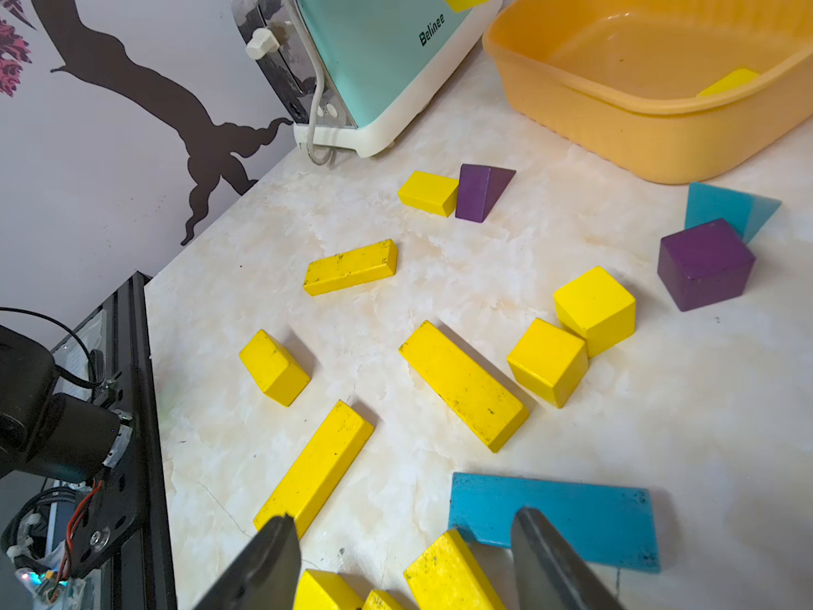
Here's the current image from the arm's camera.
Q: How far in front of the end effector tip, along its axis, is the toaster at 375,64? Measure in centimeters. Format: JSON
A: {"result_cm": 38.6}
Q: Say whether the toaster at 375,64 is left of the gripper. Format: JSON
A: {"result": true}
